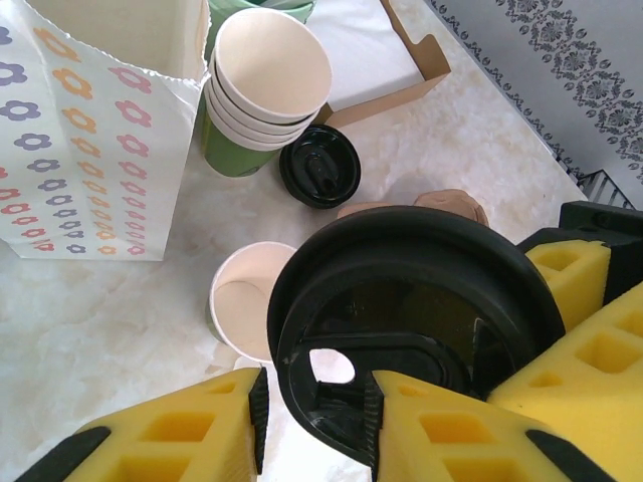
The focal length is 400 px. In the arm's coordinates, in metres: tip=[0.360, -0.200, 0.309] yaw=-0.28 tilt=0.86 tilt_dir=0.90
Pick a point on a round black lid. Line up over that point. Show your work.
Round black lid: at (412, 301)
Where the gripper would land: (278, 385)
Gap right in the image: about 0.028 m
Gap up in the image: about 0.024 m
Image right, in the arm's axes = (cos(yaw), sin(yaw)) = (cos(-0.28), sin(-0.28)) = (0.961, -0.276)
Image up, in the arm's axes = (-sin(yaw), cos(yaw)) = (0.276, 0.961)
Move = gap right * image right + gap up * image up = 0.028 * (0.961, -0.276) + 0.024 * (0.276, 0.961) = (0.034, 0.015) m
Target = tip + move = (0.360, -0.200) + (0.034, 0.015) = (0.394, -0.185) m
Length of the move = sqrt(0.034^2 + 0.015^2) = 0.037 m
Lined up already (within 0.02 m)? 0.037 >= 0.02, so no
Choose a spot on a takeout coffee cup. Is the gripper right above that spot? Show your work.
Takeout coffee cup: at (241, 301)
Where the gripper would land: (278, 385)
Gap right in the image: about 0.048 m (measured in the arm's xy plane; from this camera angle, the point appears left of the landing spot)
Gap up in the image: about 0.071 m
Image right, in the arm's axes = (cos(yaw), sin(yaw)) = (cos(-0.28), sin(-0.28)) = (0.961, -0.276)
Image up, in the arm's axes = (-sin(yaw), cos(yaw)) = (0.276, 0.961)
Move = gap right * image right + gap up * image up = 0.048 * (0.961, -0.276) + 0.071 * (0.276, 0.961) = (0.066, 0.055) m
Target = tip + move = (0.360, -0.200) + (0.066, 0.055) = (0.426, -0.145) m
Length of the move = sqrt(0.066^2 + 0.055^2) = 0.086 m
Lined up (within 0.02 m)? 0.086 >= 0.02, so no
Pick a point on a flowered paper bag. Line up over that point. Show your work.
Flowered paper bag: at (90, 131)
Where the gripper would land: (278, 385)
Gap right in the image: about -0.072 m
Gap up in the image: about 0.103 m
Image right, in the arm's axes = (cos(yaw), sin(yaw)) = (cos(-0.28), sin(-0.28)) = (0.961, -0.276)
Image up, in the arm's axes = (-sin(yaw), cos(yaw)) = (0.276, 0.961)
Move = gap right * image right + gap up * image up = -0.072 * (0.961, -0.276) + 0.103 * (0.276, 0.961) = (-0.041, 0.119) m
Target = tip + move = (0.360, -0.200) + (-0.041, 0.119) = (0.319, -0.081) m
Length of the move = sqrt((-0.041)^2 + 0.119^2) = 0.126 m
Lined up already (within 0.02 m)? 0.126 >= 0.02, so no
